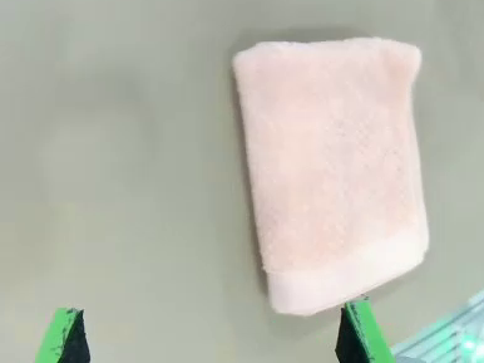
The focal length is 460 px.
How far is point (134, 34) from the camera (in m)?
0.394
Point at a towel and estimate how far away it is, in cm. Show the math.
Location: (325, 106)
Opposite edges: (326, 41), (337, 304)
Size in the image = √((337 − 326)² + (304 − 41)²) = 263 px
Real size ≈ 24.0 cm
Distance = focal length × real size / size in the image = 460 × 24.0 / 263 = 42.0 cm
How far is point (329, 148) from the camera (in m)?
0.394
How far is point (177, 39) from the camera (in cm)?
41.0
